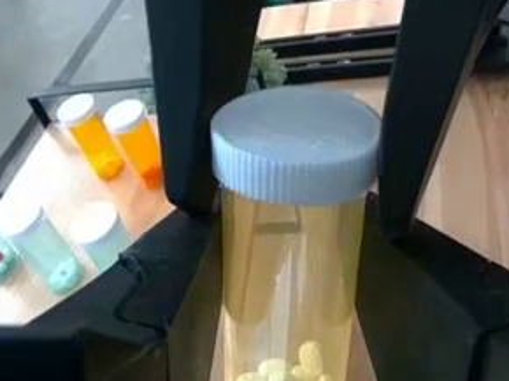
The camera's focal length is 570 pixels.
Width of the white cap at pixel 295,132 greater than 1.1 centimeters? yes
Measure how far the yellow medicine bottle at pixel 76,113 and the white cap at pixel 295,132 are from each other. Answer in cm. 31.8
